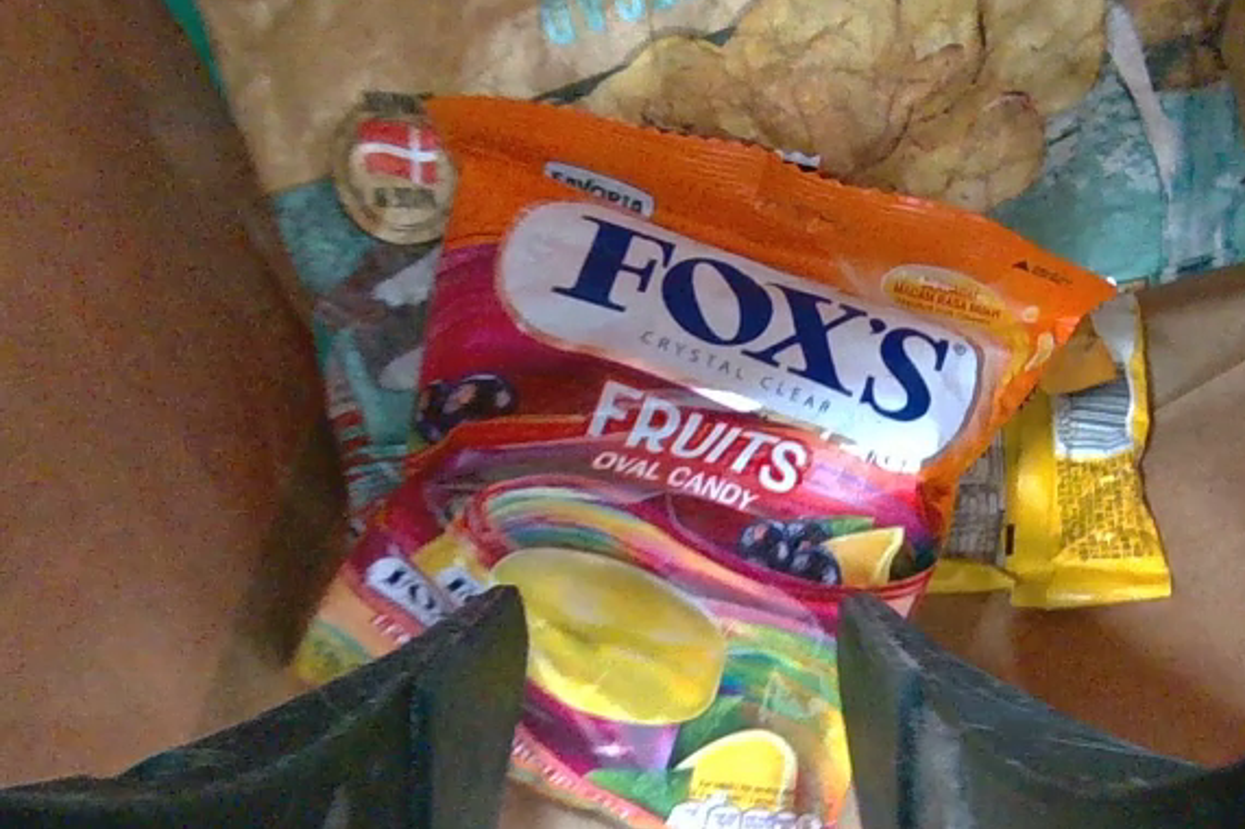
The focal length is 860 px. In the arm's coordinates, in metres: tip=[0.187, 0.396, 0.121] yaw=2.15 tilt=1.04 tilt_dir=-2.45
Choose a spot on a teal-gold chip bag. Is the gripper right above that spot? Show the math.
Teal-gold chip bag: at (873, 75)
Going straight down, the gripper lands at: (715, 604)
Offset right in the image ≈ 0.033 m
Offset up in the image ≈ 0.112 m
Image right, in the arm's axes = (cos(yaw), sin(yaw)) = (cos(2.15), sin(2.15)) = (-0.547, 0.837)
Image up, in the arm's axes = (-sin(yaw), cos(yaw)) = (-0.837, -0.547)
Move = offset right × image right + offset up × image up = 0.033 × (-0.547, 0.837) + 0.112 × (-0.837, -0.547) = (-0.112, -0.034) m
Goal = tip + move = (0.187, 0.396) + (-0.112, -0.034) = (0.075, 0.362) m
Length of the move = √((-0.112)² + (-0.034)²) = 0.117 m
Lined up (within 0.02 m)? 0.117 ≥ 0.02, so no
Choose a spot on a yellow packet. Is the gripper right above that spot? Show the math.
Yellow packet: at (1080, 478)
Going straight down, the gripper lands at: (715, 604)
Offset right in the image ≈ 0.088 m
Offset up in the image ≈ 0.037 m
Image right, in the arm's axes = (cos(yaw), sin(yaw)) = (cos(2.15), sin(2.15)) = (-0.547, 0.837)
Image up, in the arm's axes = (-sin(yaw), cos(yaw)) = (-0.837, -0.547)
Move = offset right × image right + offset up × image up = 0.088 × (-0.547, 0.837) + 0.037 × (-0.837, -0.547) = (-0.079, 0.053) m
Goal = tip + move = (0.187, 0.396) + (-0.079, 0.053) = (0.108, 0.449) m
Length of the move = √((-0.079)² + 0.053²) = 0.095 m
Lined up (within 0.02 m)? 0.095 ≥ 0.02, so no
